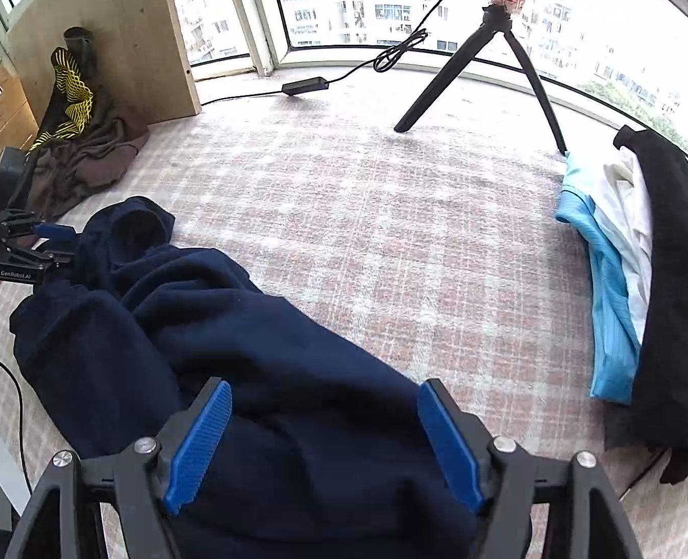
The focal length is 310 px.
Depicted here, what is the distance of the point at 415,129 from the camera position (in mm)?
315

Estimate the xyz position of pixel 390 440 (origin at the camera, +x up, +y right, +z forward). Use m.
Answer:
(-0.093, 0.029, 0.164)

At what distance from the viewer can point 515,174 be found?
0.276m

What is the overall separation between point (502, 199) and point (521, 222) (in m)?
0.029

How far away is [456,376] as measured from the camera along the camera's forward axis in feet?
0.635

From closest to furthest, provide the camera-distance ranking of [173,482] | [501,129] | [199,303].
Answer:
[173,482] → [199,303] → [501,129]

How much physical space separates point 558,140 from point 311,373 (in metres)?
0.372

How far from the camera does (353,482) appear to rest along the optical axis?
0.147 m

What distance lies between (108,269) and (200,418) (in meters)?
0.222

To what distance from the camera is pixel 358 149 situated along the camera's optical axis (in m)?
0.303

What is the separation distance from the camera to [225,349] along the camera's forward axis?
174mm

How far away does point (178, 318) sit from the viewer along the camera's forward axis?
187 millimetres

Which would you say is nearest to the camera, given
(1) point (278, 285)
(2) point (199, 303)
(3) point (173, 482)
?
(3) point (173, 482)

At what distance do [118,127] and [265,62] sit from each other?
257 millimetres

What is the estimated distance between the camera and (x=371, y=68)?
0.400 m

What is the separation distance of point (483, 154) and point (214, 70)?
0.495 m

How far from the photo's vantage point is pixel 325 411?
0.169m

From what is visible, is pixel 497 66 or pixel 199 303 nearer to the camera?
pixel 199 303

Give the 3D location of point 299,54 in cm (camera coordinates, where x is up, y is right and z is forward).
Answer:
(38.9, -6.8, 43.3)

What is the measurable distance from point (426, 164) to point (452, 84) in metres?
0.199

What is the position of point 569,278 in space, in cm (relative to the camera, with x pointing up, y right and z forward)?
(0.4, 19.8, 22.2)

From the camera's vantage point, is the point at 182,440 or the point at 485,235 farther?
the point at 485,235
